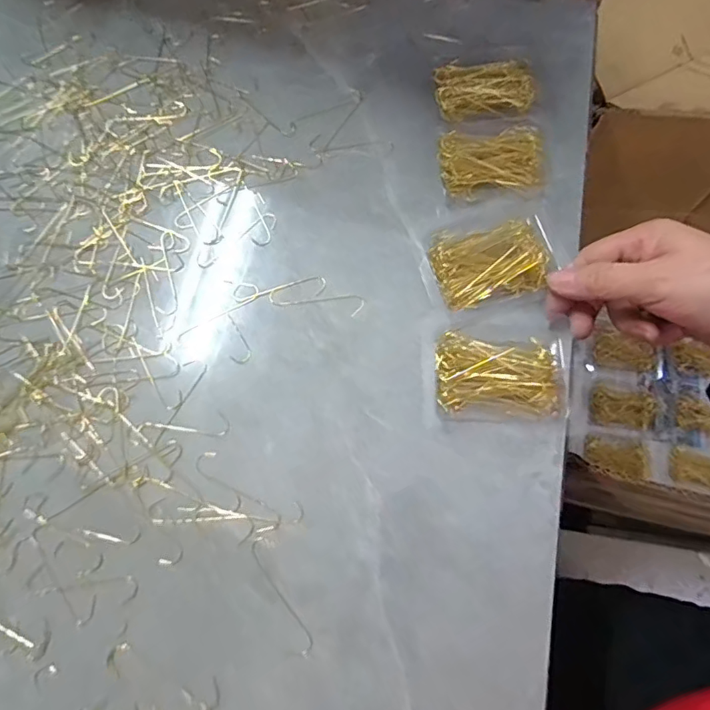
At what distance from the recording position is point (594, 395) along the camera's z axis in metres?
0.67

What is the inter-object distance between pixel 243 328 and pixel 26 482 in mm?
160

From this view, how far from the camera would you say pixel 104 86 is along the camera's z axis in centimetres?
41.7

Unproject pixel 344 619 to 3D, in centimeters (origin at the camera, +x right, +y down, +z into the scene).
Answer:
(-0.6, 14.2, 29.6)

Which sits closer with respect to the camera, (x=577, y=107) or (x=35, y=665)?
(x=35, y=665)

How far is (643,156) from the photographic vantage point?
1.653 feet

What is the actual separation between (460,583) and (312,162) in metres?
0.29

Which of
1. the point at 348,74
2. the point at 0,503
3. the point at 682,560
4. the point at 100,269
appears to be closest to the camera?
the point at 0,503

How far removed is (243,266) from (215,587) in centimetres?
20.0

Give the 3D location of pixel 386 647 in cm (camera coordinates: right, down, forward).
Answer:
(1.7, 15.4, 29.1)

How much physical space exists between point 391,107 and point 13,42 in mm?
335

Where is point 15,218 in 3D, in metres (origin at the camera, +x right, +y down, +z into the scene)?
(-0.251, -0.102, 0.384)

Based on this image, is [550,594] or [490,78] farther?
[490,78]

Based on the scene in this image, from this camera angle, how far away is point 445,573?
0.30 meters

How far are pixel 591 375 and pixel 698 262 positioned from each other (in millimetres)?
426

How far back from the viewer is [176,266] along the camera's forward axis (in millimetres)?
364

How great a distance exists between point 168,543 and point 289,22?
0.41 m

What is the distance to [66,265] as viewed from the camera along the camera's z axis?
14.49 inches

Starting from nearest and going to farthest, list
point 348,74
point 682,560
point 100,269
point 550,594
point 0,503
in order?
1. point 550,594
2. point 0,503
3. point 100,269
4. point 348,74
5. point 682,560

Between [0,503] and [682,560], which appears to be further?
[682,560]

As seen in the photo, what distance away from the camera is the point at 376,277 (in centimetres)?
35.2

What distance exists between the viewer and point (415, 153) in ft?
1.24

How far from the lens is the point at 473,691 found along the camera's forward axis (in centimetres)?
28.4
